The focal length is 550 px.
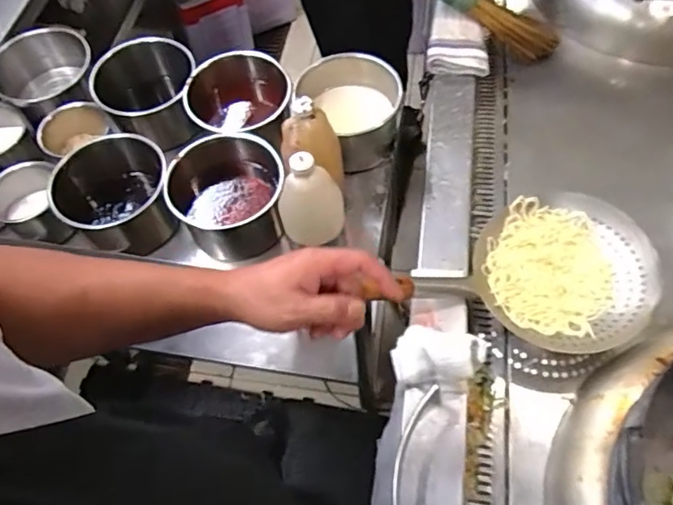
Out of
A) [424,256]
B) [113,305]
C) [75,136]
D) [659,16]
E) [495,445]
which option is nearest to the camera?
[113,305]

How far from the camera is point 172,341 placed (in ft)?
4.608

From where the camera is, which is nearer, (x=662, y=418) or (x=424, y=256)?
(x=662, y=418)

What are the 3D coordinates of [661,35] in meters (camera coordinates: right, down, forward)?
(0.658, -0.440, 1.111)

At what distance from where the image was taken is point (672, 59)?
113.7 centimetres

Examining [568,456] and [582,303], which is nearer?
[568,456]

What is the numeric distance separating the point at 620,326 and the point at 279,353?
845 millimetres

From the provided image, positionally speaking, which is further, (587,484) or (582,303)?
(582,303)

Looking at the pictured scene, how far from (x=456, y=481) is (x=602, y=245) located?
16.65 inches

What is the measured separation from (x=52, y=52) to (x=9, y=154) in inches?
8.84

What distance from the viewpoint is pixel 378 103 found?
986 mm

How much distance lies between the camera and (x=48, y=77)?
3.357 feet

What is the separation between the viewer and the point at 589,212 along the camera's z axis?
86.5 centimetres

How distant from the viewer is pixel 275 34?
241.4 centimetres

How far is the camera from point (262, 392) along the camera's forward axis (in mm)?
1553

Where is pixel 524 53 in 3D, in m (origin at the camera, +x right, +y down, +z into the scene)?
(0.394, -0.415, 1.147)

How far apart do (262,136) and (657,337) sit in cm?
65.0

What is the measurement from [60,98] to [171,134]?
8.23 inches

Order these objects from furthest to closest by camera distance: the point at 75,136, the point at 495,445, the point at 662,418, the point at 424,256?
the point at 75,136 > the point at 424,256 > the point at 495,445 > the point at 662,418

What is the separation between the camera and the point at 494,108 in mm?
1099

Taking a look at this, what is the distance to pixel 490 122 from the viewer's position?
108.3 centimetres

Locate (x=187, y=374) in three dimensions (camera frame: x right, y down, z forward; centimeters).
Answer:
(-41.8, 34.1, 154.8)

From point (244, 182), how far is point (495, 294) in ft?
1.439
